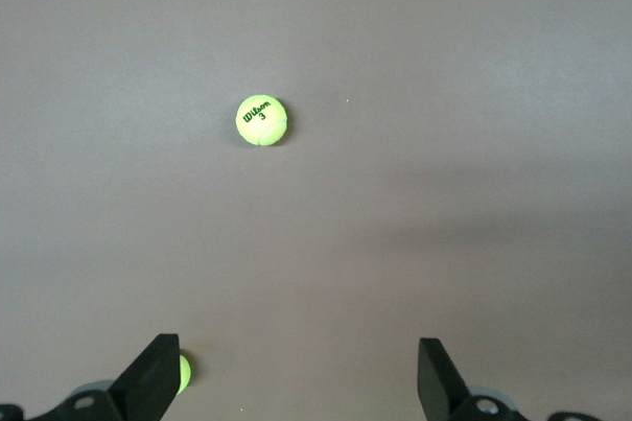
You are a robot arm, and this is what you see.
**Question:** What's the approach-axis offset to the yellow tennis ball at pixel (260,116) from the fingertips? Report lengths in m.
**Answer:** 0.384 metres

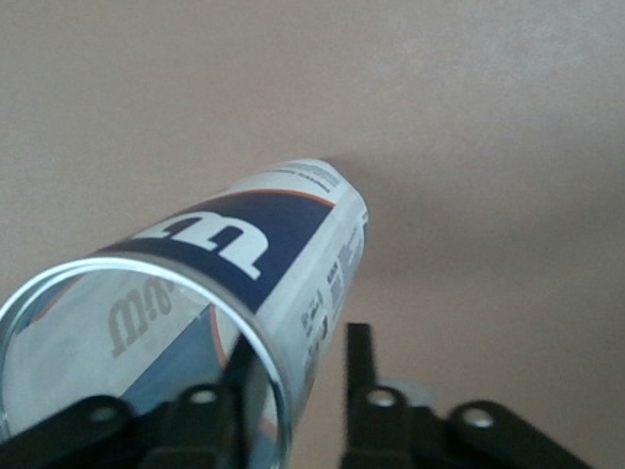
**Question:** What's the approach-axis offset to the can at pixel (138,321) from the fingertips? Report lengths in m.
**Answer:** 0.024 metres

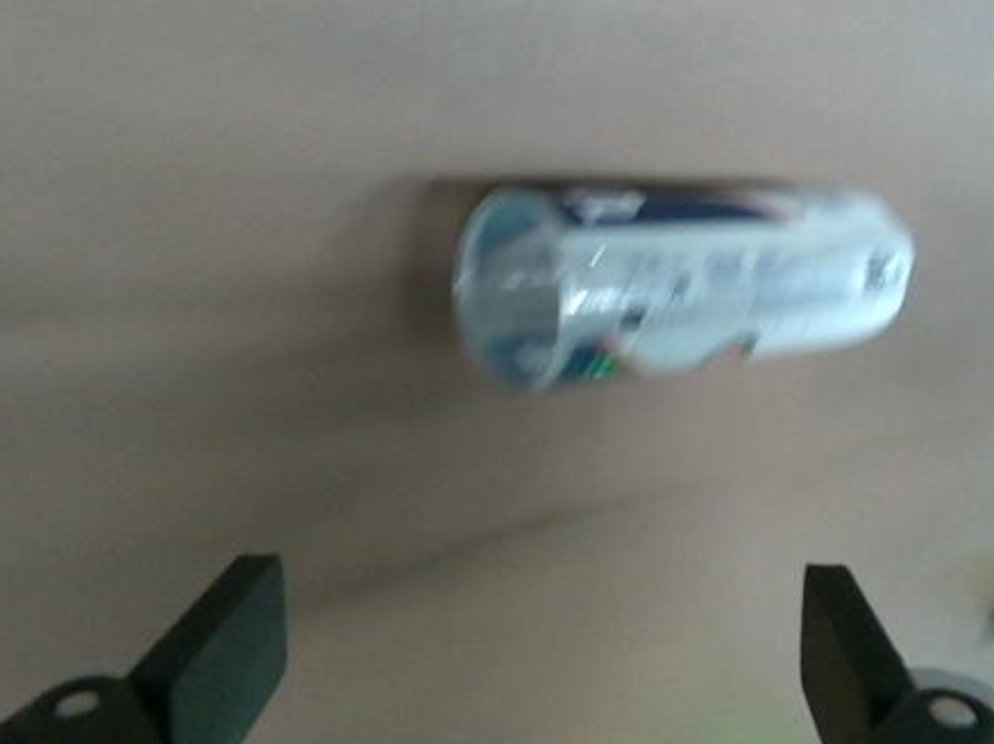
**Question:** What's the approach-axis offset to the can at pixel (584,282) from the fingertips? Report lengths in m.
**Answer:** 0.142 metres

